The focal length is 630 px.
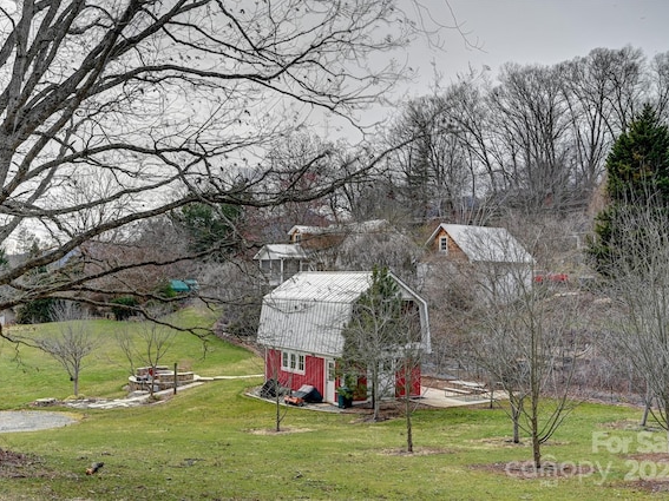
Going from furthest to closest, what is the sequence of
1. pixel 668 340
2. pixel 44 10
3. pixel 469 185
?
pixel 469 185
pixel 668 340
pixel 44 10

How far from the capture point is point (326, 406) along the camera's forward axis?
21.0 meters

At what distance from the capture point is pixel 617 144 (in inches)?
1030

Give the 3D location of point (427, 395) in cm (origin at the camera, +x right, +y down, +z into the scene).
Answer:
(329, 512, 2232)

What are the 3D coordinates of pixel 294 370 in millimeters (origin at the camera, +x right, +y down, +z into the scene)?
(-1435, 4306, 22649)

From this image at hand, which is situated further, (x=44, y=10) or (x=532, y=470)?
(x=532, y=470)

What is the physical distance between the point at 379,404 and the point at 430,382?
5.75 m

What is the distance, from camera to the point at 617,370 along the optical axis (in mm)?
18730

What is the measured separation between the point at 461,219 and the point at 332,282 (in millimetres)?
17214

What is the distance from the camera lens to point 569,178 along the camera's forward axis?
40953 millimetres

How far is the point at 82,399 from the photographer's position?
1024 inches

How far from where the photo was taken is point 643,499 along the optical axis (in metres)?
8.25

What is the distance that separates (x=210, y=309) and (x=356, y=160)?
88.0 inches

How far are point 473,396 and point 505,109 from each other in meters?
22.6

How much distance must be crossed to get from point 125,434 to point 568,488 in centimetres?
1200

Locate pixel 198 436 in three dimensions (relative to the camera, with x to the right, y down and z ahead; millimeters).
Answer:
(-3498, 4806, 16327)

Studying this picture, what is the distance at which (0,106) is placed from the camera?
5.54 m

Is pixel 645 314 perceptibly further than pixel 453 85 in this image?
Yes

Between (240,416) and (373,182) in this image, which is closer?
(373,182)

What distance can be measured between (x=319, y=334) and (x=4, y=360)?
20.4 metres

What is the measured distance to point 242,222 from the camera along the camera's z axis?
5838 mm

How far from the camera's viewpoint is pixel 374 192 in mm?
5440

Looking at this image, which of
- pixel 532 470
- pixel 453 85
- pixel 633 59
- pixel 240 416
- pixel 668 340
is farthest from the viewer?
pixel 633 59
